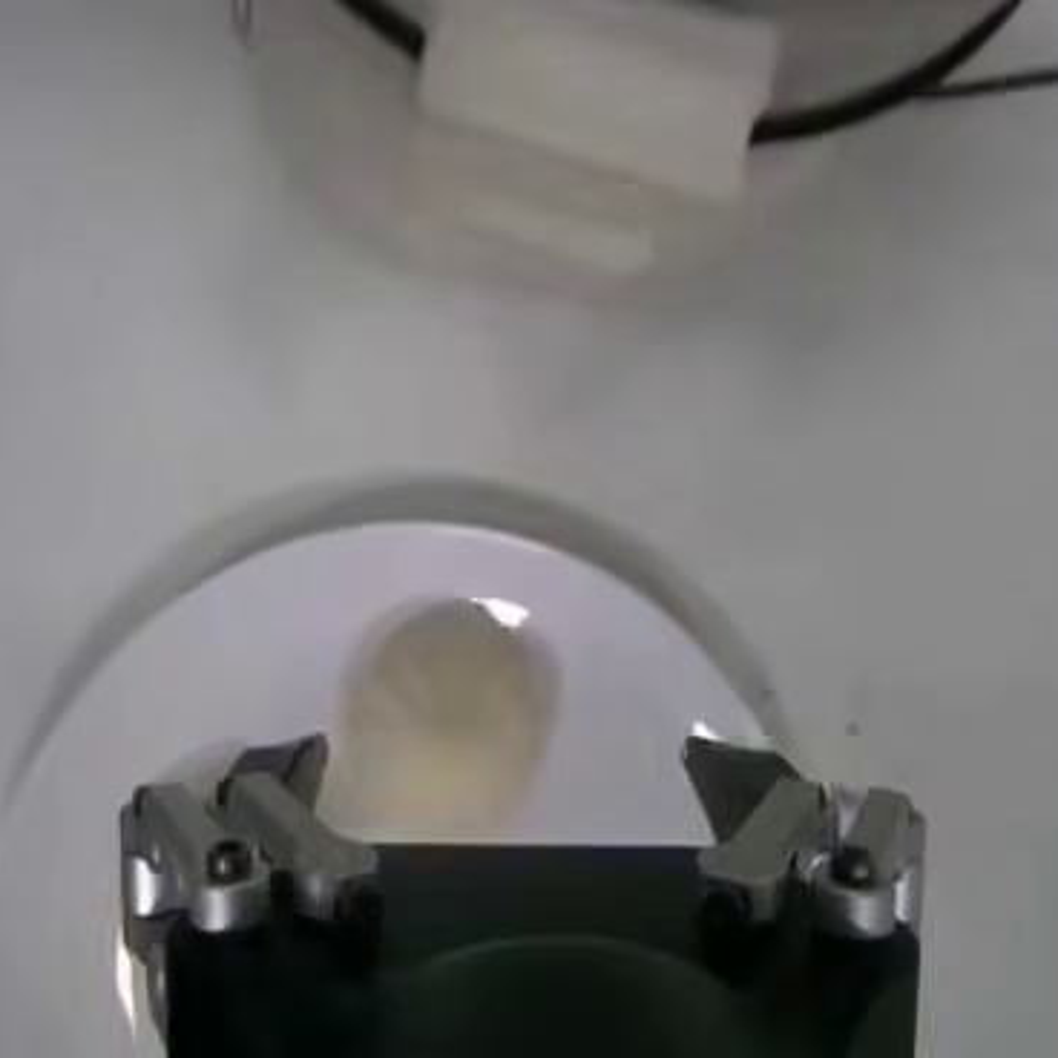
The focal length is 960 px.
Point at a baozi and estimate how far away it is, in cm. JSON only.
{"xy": [452, 714], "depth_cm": 38.4}
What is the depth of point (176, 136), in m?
0.406
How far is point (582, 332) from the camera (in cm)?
42.1
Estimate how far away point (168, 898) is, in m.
0.152
